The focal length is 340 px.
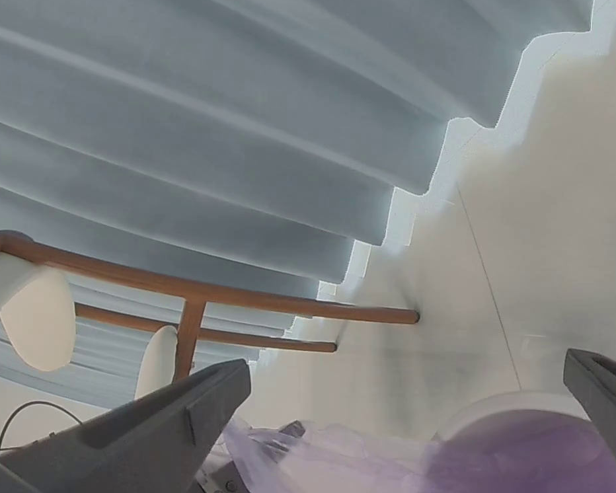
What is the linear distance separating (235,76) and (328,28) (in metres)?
0.154

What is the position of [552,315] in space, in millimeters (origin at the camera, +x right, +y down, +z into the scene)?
(296, 97, 351)

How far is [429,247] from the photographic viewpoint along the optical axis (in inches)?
24.06

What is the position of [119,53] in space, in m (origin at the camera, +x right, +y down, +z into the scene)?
(-0.276, -0.247, 0.419)

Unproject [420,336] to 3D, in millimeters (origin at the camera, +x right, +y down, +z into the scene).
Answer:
(196, 167, 594)

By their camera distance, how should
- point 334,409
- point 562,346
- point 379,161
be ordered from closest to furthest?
1. point 562,346
2. point 379,161
3. point 334,409

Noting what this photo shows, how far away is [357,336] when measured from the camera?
80.4cm

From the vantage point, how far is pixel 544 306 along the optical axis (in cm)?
36.5

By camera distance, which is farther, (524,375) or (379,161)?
(379,161)

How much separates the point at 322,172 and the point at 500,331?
428 mm

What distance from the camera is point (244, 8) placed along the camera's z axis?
1.406 feet

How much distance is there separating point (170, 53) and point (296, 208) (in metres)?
0.346

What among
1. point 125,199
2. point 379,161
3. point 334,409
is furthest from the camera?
point 334,409

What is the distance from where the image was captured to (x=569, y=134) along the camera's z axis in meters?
0.355

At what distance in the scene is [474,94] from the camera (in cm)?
43.6

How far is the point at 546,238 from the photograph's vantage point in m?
0.377

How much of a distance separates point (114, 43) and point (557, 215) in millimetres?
650

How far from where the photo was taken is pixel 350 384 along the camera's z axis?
0.792 meters

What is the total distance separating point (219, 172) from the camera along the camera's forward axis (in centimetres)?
61.1

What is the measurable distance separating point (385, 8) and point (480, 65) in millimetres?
177

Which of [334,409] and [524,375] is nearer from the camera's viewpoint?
[524,375]

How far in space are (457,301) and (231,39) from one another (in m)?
0.531

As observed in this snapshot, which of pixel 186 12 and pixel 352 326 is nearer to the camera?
pixel 186 12
